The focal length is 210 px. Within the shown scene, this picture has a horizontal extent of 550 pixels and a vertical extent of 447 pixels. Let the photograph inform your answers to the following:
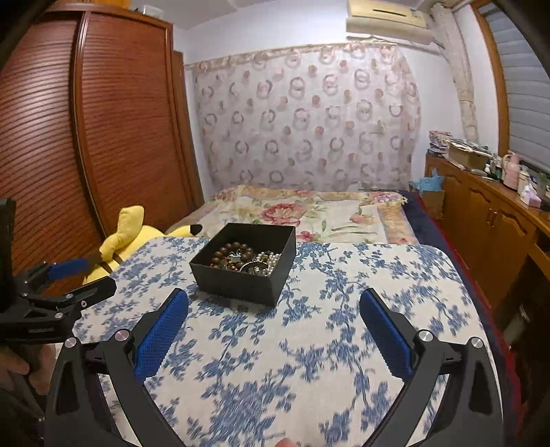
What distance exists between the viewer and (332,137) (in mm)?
1861

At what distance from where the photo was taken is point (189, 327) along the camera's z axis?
25.2 cm

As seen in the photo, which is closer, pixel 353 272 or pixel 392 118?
pixel 353 272

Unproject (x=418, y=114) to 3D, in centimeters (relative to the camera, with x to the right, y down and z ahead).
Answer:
(140.9, -115.0, 147.3)

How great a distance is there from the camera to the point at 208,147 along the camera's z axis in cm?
217.1

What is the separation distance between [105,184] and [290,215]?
98.7 cm

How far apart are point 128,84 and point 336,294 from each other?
1.271 meters

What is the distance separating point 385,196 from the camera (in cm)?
126.6

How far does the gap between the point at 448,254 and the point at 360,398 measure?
0.862m

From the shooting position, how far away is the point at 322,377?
0.584 ft

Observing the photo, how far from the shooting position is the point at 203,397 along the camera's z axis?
0.537 feet

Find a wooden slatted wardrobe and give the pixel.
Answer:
(86, 138)

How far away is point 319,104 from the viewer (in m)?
1.727

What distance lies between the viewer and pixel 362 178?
77.75 inches

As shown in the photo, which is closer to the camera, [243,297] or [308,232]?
[243,297]

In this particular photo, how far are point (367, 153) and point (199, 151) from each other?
178.7 centimetres

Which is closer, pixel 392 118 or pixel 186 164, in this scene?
pixel 186 164

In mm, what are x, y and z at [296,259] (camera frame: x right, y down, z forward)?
(39, 47, 364)
